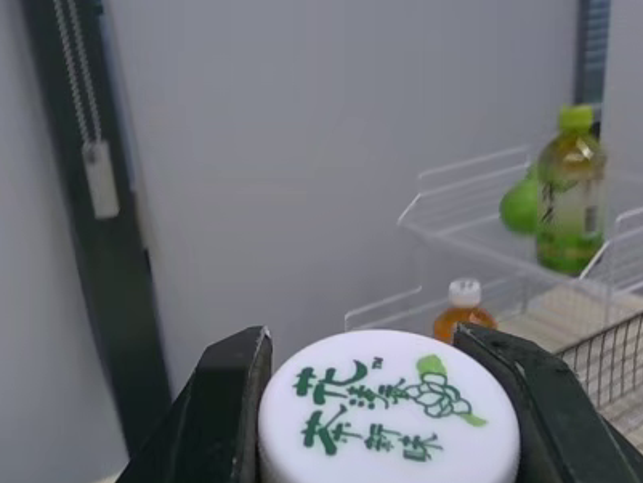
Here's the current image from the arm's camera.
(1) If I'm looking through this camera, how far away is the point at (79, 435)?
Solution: Looks like 73.3 cm.
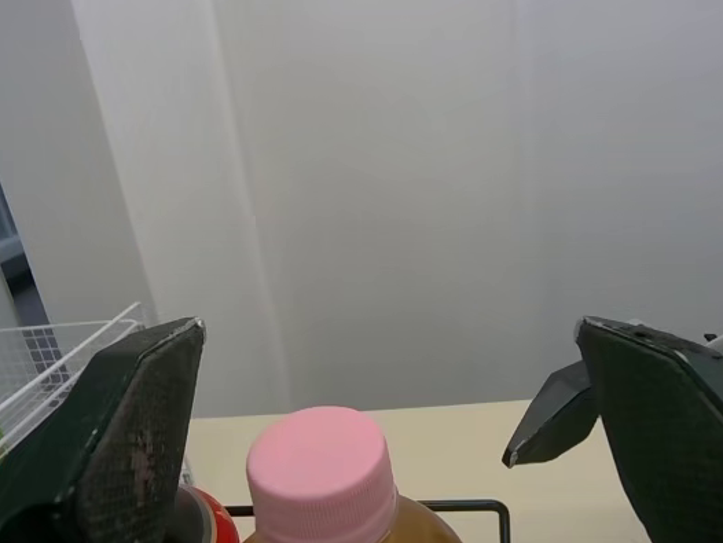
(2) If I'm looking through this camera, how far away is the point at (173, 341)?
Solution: Looks like 8.3 cm.
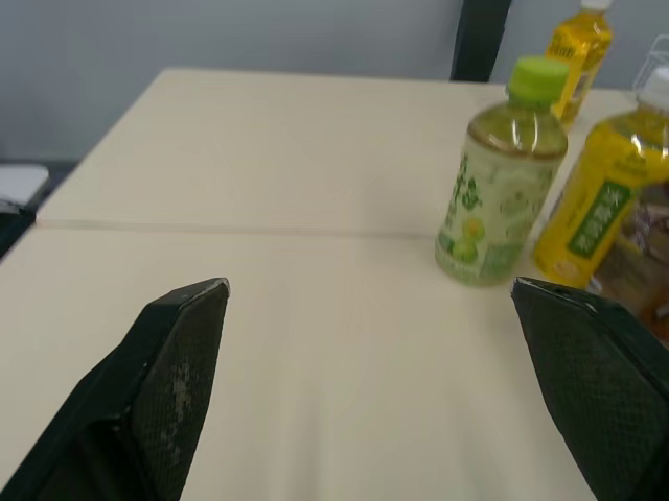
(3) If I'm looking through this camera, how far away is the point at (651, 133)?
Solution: Looks like 24.0 cm.
